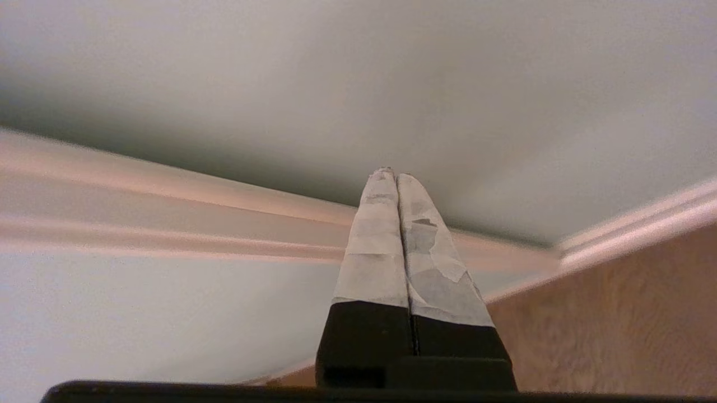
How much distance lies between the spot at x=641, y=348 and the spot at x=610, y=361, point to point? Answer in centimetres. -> 5.6 centimetres
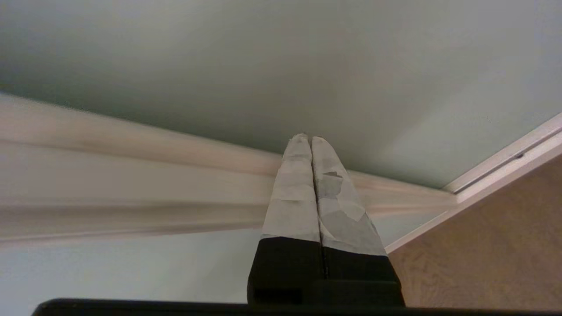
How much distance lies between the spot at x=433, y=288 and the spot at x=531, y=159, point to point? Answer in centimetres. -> 34.5 centimetres
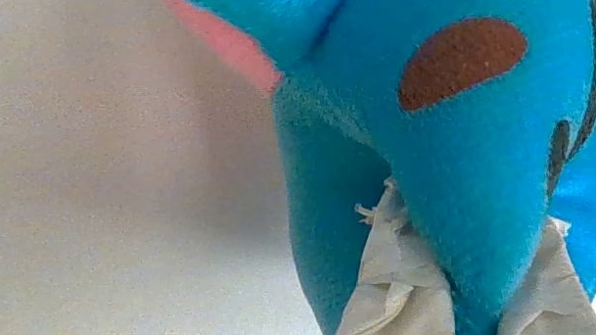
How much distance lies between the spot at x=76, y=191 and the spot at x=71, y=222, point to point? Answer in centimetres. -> 1.0 centimetres
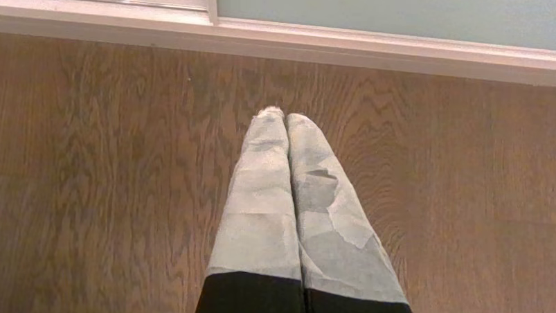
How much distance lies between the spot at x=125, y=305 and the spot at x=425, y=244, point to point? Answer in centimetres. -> 43.9 centimetres
